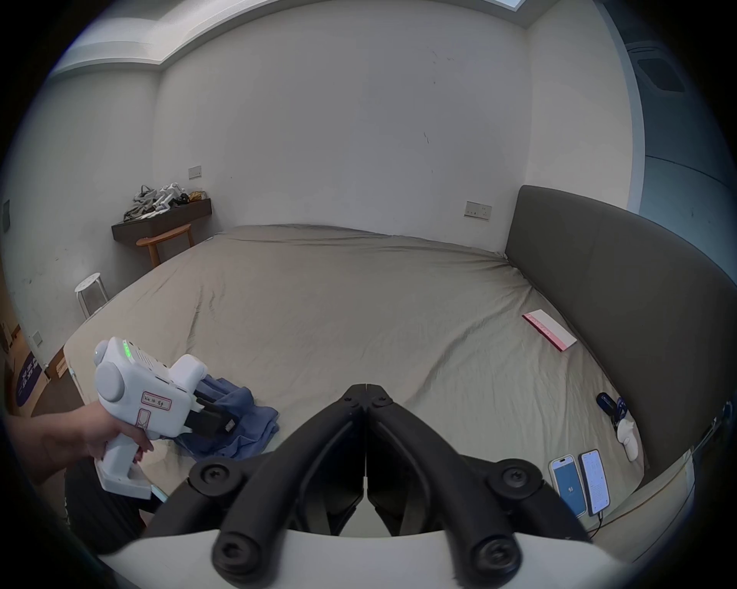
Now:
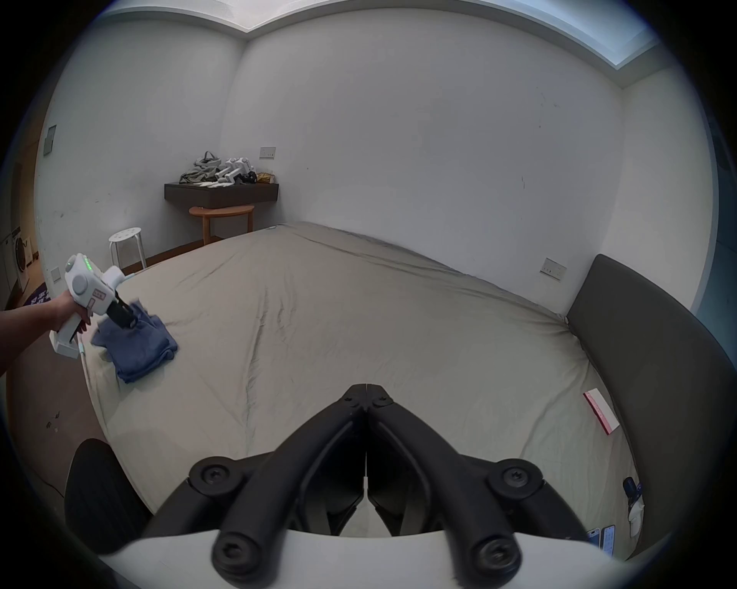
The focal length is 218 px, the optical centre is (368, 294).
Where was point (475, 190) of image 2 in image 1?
[381, 156]
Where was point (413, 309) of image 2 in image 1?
[328, 273]
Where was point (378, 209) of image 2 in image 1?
[299, 197]
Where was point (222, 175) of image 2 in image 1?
[158, 203]
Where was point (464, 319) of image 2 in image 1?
[379, 271]
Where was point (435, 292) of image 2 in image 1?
[353, 256]
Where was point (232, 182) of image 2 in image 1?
[167, 208]
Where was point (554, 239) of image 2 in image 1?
[471, 182]
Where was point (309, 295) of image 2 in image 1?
[236, 283]
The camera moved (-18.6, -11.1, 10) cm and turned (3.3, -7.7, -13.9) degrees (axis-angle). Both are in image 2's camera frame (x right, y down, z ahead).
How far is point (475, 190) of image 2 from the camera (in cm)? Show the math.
Match in image 1: (381, 156)
Lens distortion: too large to triangulate
Estimated depth: about 105.2 cm
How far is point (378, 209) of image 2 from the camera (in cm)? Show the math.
Match in image 1: (299, 197)
Lens distortion: too large to triangulate
Estimated depth: about 130.1 cm
